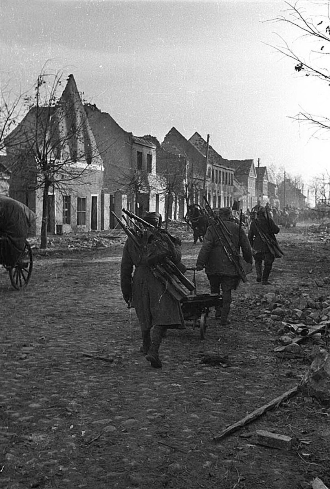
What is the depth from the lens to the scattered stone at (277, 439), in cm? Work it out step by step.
Edges: (255, 436), (292, 445)
Physical size parallel to the image plane ≈ 29.4 cm
Size in pixels = √((292 − 255)² + (445 − 436)²) = 38 px
Focal length ≈ 570 px
Distance from the camera = focal length × physical size / size in pixels = 570 × 29.4 / 38 = 441.0 cm
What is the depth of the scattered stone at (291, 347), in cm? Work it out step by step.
Edges: (284, 346), (301, 349)
Physical size parallel to the image plane ≈ 21.5 cm
Size in pixels = √((301 − 284)² + (349 − 346)²) = 17 px
Distance from the camera = focal length × physical size / size in pixels = 570 × 21.5 / 17 = 720.9 cm
